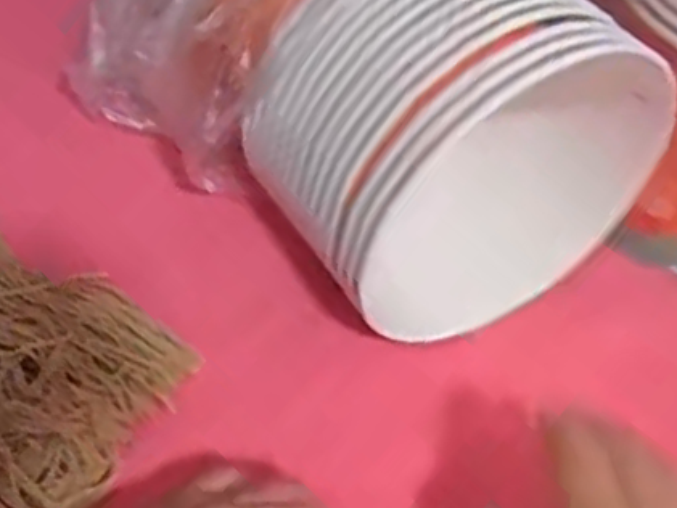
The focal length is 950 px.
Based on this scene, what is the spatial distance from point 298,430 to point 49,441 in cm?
12.1

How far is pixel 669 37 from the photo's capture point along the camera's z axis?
0.484 metres

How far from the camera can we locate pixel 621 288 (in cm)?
54.6

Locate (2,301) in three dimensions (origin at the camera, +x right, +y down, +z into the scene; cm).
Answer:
(-15.2, 2.2, 41.1)

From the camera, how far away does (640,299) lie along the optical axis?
0.544m

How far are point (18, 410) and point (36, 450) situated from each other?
2.0 cm

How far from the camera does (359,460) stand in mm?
445

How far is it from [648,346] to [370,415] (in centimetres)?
15.9

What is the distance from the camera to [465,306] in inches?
19.60

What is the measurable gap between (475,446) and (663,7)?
8.88 inches

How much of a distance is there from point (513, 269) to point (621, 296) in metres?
0.076

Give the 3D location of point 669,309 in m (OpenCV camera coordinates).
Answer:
(0.172, 0.029, 0.544)

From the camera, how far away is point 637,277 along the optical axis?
553 millimetres

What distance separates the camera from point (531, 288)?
1.672 ft

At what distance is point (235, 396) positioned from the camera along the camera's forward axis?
44.4 cm

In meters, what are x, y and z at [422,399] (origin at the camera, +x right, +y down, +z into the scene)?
(0.038, 0.070, 0.473)

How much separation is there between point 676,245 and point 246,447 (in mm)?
267

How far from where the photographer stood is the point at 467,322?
50.0 cm
